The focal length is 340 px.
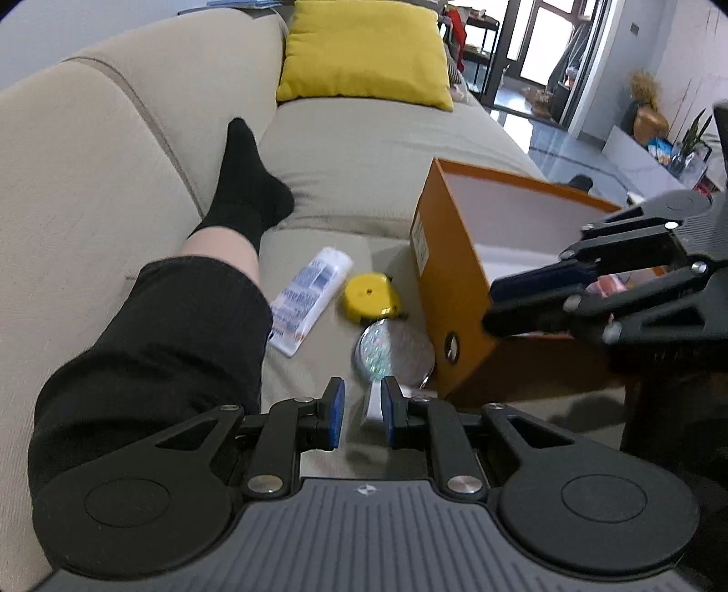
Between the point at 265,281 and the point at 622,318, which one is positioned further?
the point at 265,281

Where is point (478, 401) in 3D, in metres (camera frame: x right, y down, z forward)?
(0.094, 0.076, 0.263)

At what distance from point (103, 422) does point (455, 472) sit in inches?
5.43

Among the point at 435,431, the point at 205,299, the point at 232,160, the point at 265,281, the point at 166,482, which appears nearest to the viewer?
the point at 166,482

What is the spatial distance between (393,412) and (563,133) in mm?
2787

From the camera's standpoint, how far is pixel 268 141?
0.530 metres

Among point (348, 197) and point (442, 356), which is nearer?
point (442, 356)

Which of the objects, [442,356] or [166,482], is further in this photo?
[442,356]

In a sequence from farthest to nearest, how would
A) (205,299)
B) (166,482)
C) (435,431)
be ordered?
(205,299)
(435,431)
(166,482)

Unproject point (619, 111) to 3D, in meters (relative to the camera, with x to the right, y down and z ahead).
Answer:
(1.909, -1.476, 1.664)

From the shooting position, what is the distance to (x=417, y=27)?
2.120 ft

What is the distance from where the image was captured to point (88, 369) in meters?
0.126

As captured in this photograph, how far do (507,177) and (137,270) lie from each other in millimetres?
360

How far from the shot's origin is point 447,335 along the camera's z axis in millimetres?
265

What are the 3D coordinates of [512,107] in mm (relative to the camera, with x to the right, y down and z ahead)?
(1145, -1563, 2110)

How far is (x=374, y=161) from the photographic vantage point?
48.1 cm

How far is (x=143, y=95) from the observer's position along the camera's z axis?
25.1 centimetres

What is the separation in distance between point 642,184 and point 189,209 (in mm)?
2491

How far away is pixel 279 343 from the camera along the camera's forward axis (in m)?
0.283

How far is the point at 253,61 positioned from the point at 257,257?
1.577 feet

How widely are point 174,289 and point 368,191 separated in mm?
304

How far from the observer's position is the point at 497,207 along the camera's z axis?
1.134 ft

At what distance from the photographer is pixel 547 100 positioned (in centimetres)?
213.5
